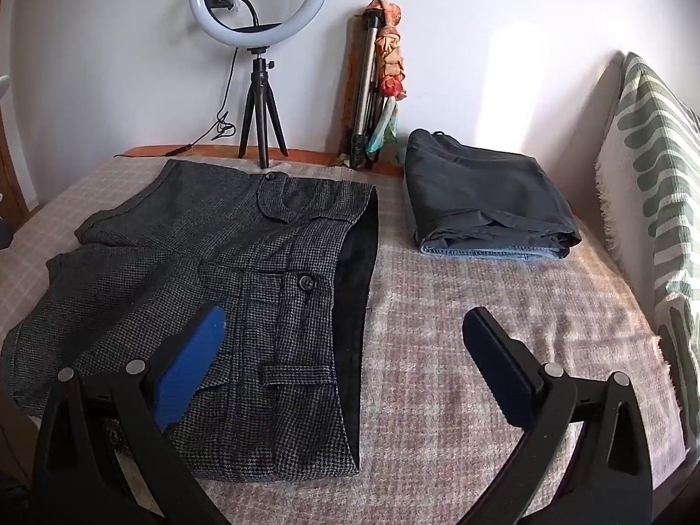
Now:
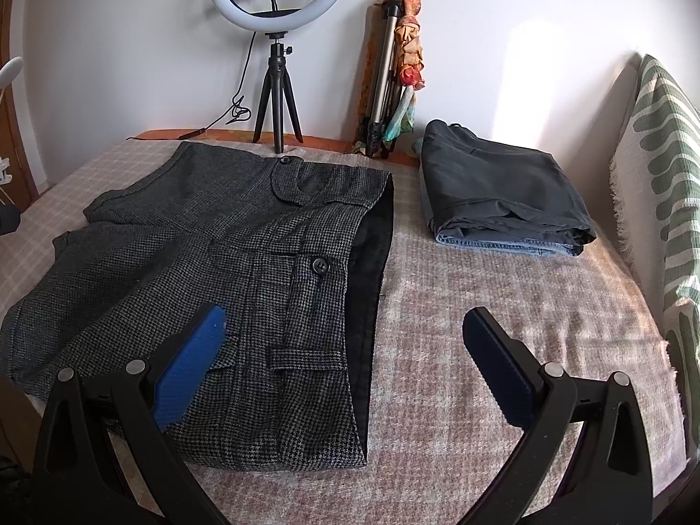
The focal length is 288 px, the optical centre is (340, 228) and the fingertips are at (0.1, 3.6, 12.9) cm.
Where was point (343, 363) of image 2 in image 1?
[333, 376]
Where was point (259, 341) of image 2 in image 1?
[251, 358]
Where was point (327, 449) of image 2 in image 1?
[320, 460]
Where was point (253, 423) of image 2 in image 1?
[249, 437]
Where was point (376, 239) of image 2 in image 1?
[361, 254]
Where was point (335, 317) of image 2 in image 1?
[323, 332]
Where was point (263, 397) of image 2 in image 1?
[258, 412]
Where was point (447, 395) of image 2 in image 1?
[436, 403]
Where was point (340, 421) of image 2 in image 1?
[331, 433]
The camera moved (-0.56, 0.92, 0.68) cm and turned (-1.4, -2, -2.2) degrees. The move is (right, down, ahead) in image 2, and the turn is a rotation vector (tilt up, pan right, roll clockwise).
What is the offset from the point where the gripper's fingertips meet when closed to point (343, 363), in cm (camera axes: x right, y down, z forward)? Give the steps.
Match in image 1: (333, 376)
Lens distortion: too large to triangulate
Depth ≈ 20.1 cm
Right of the camera ≈ 0.3 cm
Down from the camera ≈ 10.2 cm
From the fingertips = (right, down, depth) - fingertips = (0.3, 10.2, 20.1) - (0.1, 3.6, 12.9) = (0.2, 6.6, 7.2) cm
Between the fingers? no
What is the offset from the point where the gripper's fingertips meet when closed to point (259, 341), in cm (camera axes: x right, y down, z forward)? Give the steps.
Match in image 1: (251, 358)
Lens distortion: too large to triangulate
Depth ≈ 21.1 cm
Right of the camera ≈ -6.5 cm
Down from the camera ≈ 9.1 cm
From the fingertips = (right, down, depth) - fingertips = (-6.5, 9.1, 21.1) - (0.1, 3.6, 12.9) = (-6.6, 5.5, 8.2) cm
Between the fingers? no
